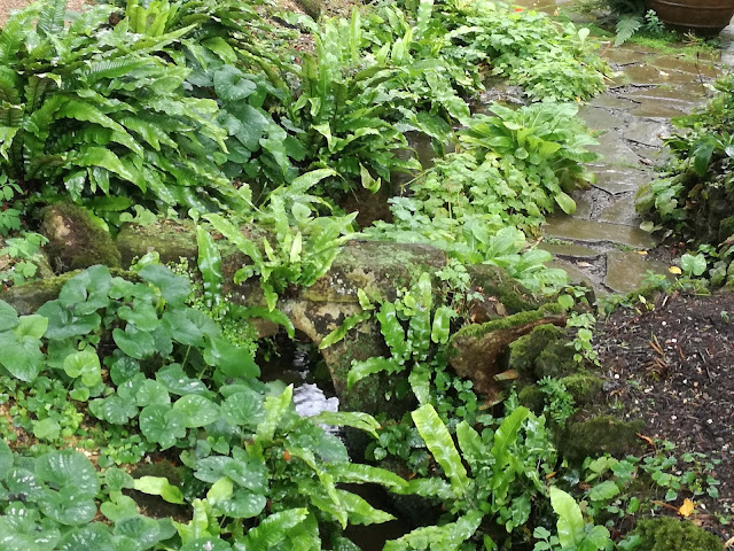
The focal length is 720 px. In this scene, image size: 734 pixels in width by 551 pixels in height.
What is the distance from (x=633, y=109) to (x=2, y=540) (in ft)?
25.0

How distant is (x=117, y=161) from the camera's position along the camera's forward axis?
14.6 feet

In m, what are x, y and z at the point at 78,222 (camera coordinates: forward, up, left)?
(4.35, 0.32, 1.74)

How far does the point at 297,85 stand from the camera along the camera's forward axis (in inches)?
262

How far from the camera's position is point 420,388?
4.25 m

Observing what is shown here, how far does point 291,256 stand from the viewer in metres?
4.32

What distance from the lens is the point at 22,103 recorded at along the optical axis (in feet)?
14.2

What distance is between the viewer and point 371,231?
552 cm

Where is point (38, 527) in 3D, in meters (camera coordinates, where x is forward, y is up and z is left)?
(2.72, -0.95, 1.24)

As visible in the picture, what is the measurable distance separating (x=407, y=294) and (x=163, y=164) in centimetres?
188

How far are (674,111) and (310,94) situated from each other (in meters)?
4.28

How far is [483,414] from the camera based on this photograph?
4180 millimetres

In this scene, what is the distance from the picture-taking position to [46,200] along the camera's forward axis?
4488mm

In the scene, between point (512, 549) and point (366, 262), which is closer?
point (512, 549)

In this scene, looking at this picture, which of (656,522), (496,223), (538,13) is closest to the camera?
(656,522)

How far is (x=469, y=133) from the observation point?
7094 mm

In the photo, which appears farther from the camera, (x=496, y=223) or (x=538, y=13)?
(x=538, y=13)

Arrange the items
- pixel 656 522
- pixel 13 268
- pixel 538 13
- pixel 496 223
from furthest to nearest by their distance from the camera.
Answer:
pixel 538 13, pixel 496 223, pixel 13 268, pixel 656 522

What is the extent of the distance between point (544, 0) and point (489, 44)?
11.1 ft

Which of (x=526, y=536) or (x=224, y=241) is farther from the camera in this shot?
(x=224, y=241)

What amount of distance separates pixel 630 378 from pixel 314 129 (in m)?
3.47

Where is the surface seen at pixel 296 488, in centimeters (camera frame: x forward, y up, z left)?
(353, -104, 35)

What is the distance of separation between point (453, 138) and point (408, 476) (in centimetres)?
406
